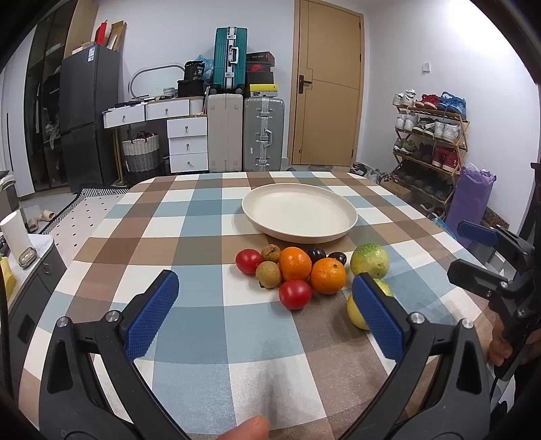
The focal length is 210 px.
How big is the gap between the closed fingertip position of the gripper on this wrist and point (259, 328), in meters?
0.103

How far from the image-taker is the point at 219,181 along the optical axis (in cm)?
56.5

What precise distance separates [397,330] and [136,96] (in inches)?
125.91

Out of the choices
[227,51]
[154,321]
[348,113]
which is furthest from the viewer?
[348,113]

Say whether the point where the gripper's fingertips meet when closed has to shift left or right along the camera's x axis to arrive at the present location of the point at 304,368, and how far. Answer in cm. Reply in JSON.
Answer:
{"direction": "right", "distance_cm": 3.7}

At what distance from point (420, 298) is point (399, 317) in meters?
0.230

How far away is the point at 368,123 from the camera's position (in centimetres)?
293.4

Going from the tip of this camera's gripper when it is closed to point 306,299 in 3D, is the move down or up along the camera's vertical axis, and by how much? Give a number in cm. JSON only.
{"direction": "down", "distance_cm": 5.6}

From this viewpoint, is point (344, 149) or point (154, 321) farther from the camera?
point (344, 149)

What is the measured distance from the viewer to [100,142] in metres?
1.829

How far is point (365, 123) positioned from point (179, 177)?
342.6 centimetres

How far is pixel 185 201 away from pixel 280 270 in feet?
0.991

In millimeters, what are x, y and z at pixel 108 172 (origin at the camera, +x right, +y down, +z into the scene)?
(-1992, -503, 2064)

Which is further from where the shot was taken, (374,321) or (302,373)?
(302,373)

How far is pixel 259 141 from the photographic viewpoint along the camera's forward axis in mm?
2119

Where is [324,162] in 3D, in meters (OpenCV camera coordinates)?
(0.986, -0.824, 3.290)

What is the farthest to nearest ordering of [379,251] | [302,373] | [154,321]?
[379,251] > [302,373] > [154,321]

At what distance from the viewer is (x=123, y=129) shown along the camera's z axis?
2.022 m

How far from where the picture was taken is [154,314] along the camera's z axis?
7.3cm

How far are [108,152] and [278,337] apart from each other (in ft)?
9.289

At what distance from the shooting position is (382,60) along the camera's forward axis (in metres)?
2.155

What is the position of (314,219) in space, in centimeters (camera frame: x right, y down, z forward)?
(9.5, 1.4, 38.7)

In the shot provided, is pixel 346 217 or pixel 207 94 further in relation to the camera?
pixel 207 94

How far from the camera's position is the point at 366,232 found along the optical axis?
35.4 centimetres

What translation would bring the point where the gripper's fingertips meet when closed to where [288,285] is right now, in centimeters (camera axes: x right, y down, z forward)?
(2.6, 4.3, 7.9)

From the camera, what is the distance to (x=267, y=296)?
23.0 cm

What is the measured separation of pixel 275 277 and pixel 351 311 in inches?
3.71
